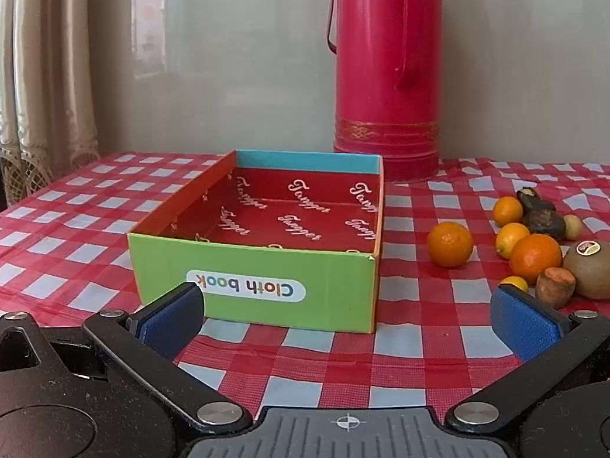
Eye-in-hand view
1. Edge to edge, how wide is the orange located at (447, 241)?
3.6 cm
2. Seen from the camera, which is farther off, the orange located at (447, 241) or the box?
The box
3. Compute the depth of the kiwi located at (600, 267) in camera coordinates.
27.1 cm
